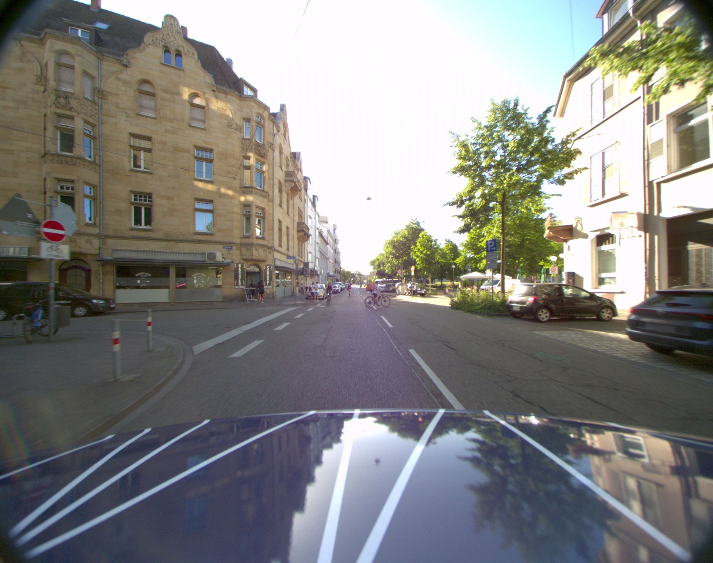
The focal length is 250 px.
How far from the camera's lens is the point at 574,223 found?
14.5m

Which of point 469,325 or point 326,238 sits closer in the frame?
point 469,325

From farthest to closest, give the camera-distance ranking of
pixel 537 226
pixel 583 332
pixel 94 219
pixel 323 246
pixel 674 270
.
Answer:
1. pixel 323 246
2. pixel 537 226
3. pixel 94 219
4. pixel 674 270
5. pixel 583 332

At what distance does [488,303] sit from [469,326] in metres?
4.13

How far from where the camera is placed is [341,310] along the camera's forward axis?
1505 cm

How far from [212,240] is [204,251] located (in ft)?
3.28

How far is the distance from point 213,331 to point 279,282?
1517cm

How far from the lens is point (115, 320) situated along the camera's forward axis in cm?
1177

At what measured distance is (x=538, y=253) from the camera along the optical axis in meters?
31.3

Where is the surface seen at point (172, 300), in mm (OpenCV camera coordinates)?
(-12986, 1154, 17496)

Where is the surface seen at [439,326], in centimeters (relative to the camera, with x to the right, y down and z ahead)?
(320, 163, 977)

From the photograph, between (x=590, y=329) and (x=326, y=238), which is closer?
(x=590, y=329)

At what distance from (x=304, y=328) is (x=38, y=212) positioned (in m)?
18.7

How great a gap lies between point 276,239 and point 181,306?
9356 mm

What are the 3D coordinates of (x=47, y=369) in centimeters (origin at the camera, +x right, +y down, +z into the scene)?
(-607, 167, 490)

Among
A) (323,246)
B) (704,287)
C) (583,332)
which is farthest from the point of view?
(323,246)

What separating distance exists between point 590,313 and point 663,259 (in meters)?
4.48

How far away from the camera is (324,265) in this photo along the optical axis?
189 ft

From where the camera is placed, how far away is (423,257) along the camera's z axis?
2990cm

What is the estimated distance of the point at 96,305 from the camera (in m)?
12.7

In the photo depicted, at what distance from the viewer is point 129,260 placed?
16.5m

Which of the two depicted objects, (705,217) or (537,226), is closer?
(705,217)

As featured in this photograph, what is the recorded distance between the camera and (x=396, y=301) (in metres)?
22.7
